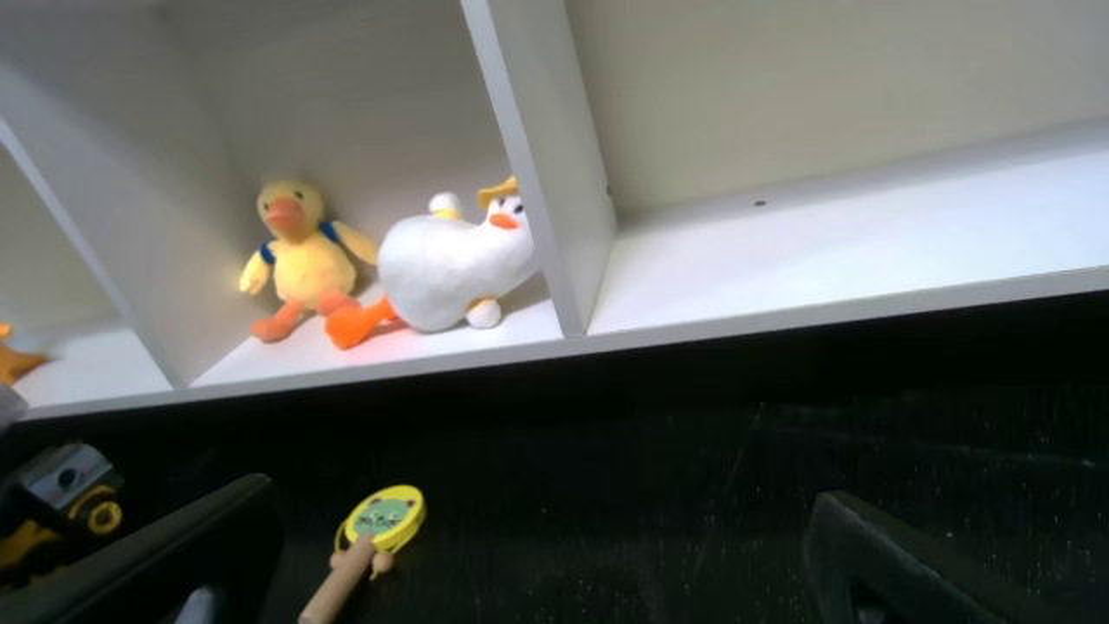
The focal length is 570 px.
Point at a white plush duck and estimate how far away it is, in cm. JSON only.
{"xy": [456, 262], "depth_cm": 35.0}
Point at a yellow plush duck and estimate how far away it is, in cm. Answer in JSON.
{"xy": [305, 259], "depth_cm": 46.0}
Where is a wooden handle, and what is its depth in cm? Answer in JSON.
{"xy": [349, 572], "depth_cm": 31.3}
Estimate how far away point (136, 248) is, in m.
0.398
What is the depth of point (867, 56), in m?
0.397
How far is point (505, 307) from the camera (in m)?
0.384
